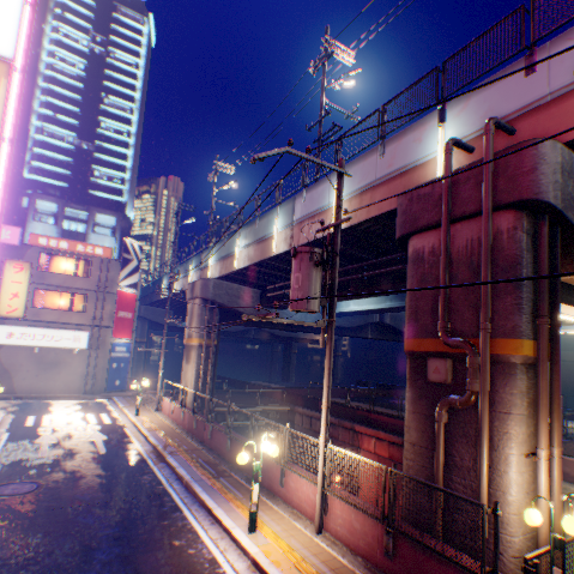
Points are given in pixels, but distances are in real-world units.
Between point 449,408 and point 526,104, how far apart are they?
7.29 meters

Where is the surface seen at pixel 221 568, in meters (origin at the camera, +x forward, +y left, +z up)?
(8.01, 1.40, -6.10)

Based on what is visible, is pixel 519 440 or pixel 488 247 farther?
pixel 488 247

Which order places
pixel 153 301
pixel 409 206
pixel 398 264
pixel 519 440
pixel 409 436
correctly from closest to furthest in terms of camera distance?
pixel 519 440
pixel 409 436
pixel 409 206
pixel 398 264
pixel 153 301

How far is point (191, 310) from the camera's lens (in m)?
28.5

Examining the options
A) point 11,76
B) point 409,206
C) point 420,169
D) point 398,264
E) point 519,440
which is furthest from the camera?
point 398,264

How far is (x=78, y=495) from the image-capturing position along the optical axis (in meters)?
11.8

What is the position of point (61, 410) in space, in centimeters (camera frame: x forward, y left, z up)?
(2598, 1468, -821)

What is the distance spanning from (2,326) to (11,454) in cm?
1890

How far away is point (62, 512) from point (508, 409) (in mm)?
11697

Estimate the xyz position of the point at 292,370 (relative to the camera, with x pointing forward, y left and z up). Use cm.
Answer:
(7631, -150, -1707)

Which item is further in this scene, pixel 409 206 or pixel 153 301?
pixel 153 301

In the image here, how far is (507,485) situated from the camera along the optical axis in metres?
7.10

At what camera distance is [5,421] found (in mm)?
21758

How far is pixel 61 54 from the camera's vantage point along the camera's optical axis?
203 feet

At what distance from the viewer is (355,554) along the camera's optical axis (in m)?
8.24

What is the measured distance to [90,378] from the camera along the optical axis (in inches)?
1314

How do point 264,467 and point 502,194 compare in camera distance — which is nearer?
point 502,194

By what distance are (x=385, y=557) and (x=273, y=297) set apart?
1983 centimetres

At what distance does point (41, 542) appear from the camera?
8.96m

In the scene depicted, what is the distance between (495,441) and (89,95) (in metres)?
72.6

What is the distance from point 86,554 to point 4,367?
2807 centimetres

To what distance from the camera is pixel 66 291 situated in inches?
1320
